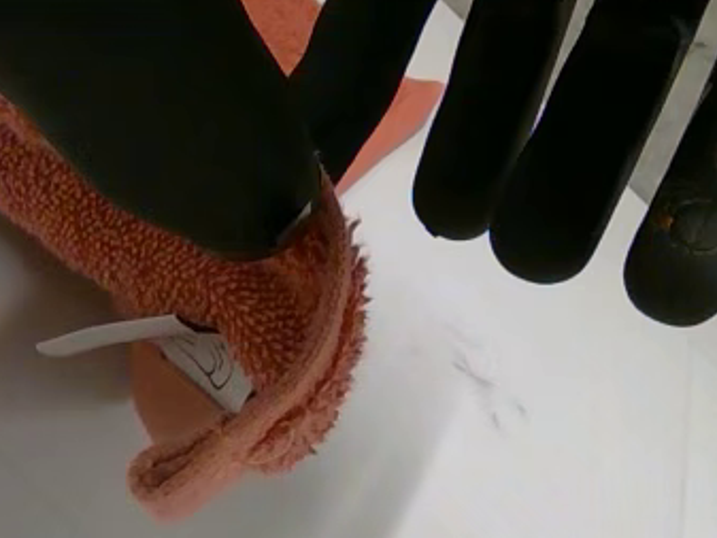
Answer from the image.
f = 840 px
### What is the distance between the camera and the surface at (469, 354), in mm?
319

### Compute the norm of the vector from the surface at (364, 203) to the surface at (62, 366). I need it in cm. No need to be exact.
17

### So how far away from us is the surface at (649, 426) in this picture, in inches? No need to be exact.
15

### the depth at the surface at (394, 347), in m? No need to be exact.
0.29

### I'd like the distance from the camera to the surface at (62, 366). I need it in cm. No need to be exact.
20

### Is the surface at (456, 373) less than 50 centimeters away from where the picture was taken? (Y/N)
Y

